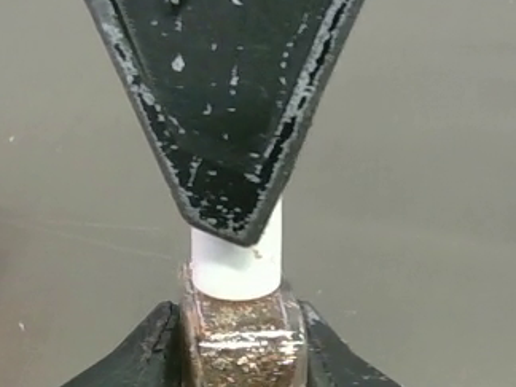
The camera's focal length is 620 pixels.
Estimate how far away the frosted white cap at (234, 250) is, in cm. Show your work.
True size ≈ 1.6 cm
Edge pixels: (191, 250), (281, 250)
Size in the image = 281 - 191 = 90 px
Depth = focal length · true size / size in the image = 620 · 1.6 / 90 = 11.0 cm
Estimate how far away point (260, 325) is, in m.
0.11
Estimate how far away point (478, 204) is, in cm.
40.4
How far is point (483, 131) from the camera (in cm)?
44.1
